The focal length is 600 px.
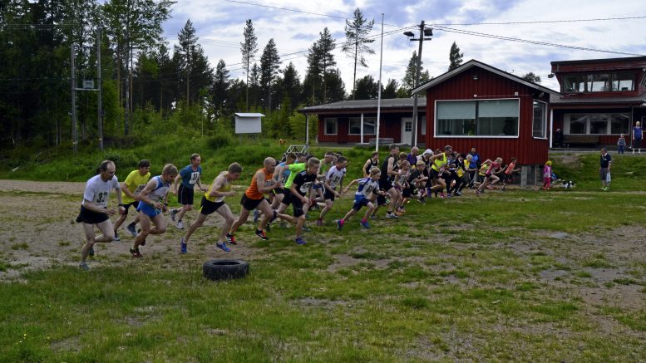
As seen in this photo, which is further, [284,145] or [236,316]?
[284,145]

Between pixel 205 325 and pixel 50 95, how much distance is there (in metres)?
49.3

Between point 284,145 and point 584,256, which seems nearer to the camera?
point 584,256

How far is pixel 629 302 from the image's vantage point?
26.3 ft

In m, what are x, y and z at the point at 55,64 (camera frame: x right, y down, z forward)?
(-22.82, -9.99, 50.97)

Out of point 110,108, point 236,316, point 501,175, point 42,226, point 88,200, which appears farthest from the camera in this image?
point 110,108

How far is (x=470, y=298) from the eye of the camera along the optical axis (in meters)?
8.05

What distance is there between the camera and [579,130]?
4103 cm

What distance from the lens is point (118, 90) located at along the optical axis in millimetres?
55000

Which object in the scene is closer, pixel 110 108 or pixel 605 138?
pixel 605 138

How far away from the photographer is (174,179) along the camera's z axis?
37.6 feet

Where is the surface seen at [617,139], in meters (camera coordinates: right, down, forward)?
(19.29, -2.72, 39.19)

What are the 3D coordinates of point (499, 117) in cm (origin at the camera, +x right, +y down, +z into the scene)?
(882, -320, 2994)

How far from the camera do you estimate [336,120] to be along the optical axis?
4681 cm

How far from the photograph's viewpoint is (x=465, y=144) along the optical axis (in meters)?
30.6

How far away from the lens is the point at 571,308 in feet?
25.0

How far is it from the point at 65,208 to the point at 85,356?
16095 mm

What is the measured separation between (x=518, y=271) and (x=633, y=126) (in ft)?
110

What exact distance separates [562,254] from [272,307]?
6394mm

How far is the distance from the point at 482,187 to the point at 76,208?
50.5 ft

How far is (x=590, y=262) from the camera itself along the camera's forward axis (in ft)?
34.3

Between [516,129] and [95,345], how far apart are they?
2649cm

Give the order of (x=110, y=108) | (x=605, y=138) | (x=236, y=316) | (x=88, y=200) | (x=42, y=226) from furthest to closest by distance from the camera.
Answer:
(x=110, y=108)
(x=605, y=138)
(x=42, y=226)
(x=88, y=200)
(x=236, y=316)
